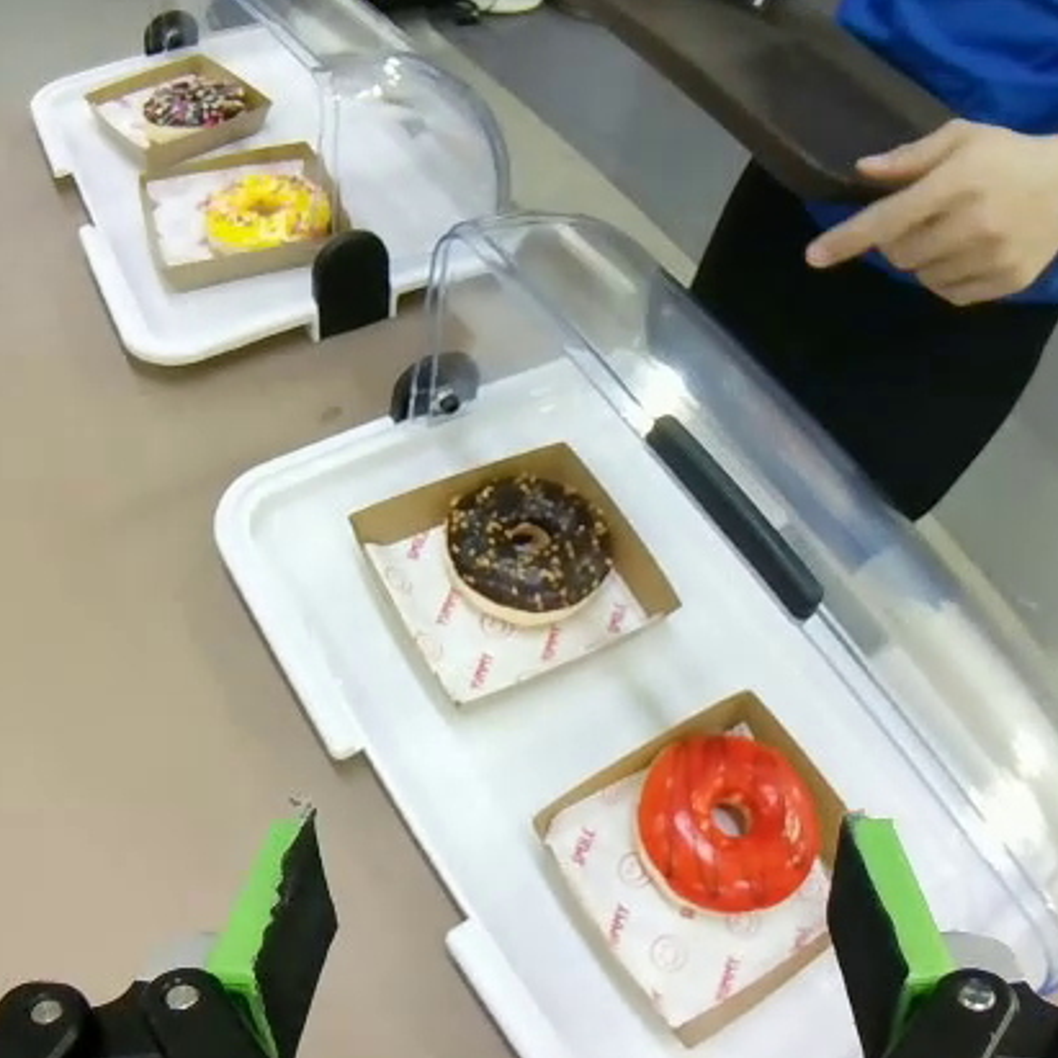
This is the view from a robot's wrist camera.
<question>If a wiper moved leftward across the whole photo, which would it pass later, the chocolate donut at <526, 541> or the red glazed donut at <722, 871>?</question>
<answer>the chocolate donut</answer>
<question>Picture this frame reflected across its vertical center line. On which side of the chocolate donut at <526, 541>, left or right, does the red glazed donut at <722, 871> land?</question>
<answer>left</answer>
